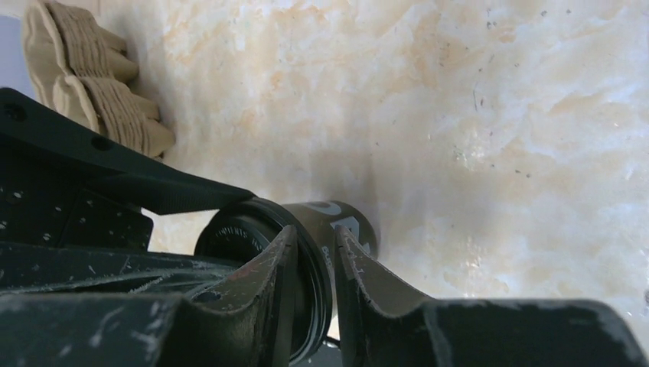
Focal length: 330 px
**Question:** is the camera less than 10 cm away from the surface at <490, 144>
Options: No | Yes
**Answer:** No

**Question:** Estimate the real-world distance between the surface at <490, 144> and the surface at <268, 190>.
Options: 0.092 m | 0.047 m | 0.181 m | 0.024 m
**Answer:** 0.181 m

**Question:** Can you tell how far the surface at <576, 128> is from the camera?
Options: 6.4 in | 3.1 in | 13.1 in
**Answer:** 6.4 in

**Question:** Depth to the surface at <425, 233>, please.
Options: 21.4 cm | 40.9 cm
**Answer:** 21.4 cm

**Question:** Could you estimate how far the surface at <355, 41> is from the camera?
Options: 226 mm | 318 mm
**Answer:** 226 mm

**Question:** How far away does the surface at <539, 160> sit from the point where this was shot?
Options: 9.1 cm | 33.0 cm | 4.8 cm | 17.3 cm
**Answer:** 17.3 cm

